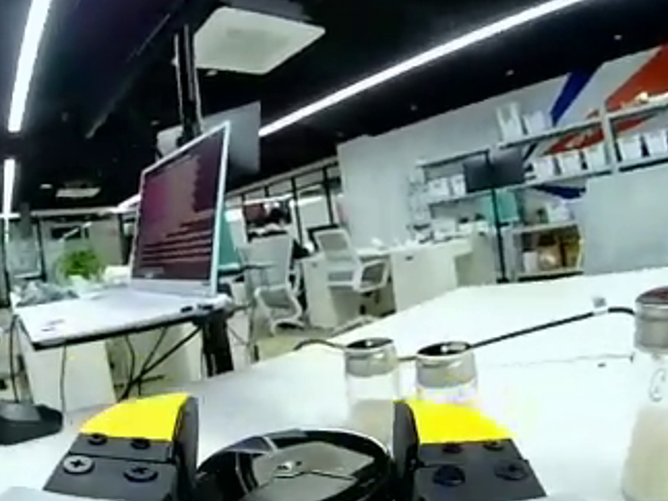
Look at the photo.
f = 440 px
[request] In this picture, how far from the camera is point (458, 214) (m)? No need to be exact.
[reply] About 5.22 m.
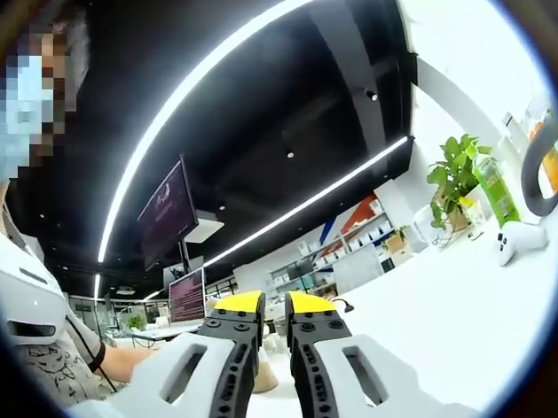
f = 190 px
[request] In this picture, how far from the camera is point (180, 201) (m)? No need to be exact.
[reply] About 0.73 m.
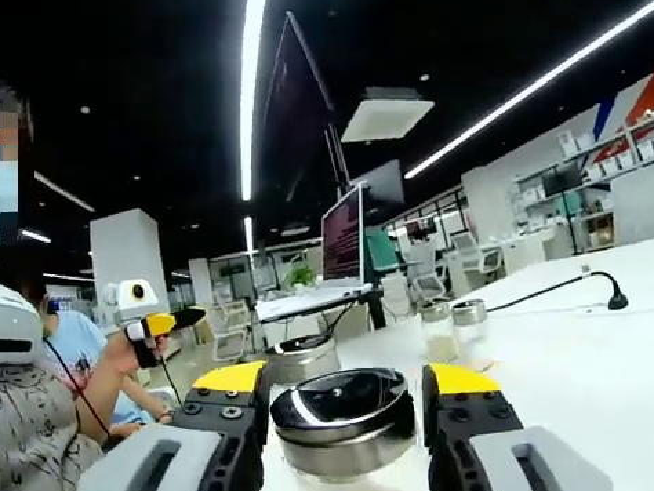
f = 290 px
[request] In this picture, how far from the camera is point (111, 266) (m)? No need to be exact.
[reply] About 3.60 m.
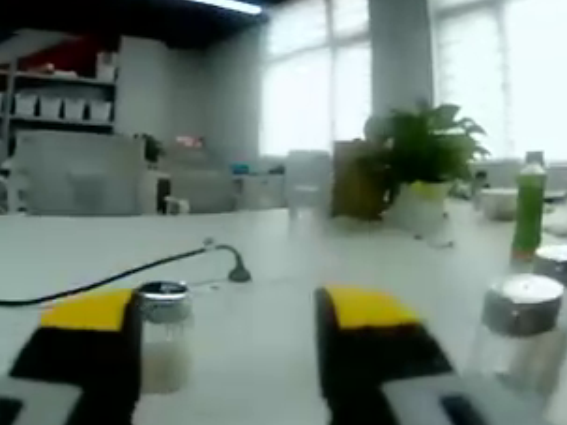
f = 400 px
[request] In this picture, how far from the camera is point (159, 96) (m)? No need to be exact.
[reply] About 5.13 m.
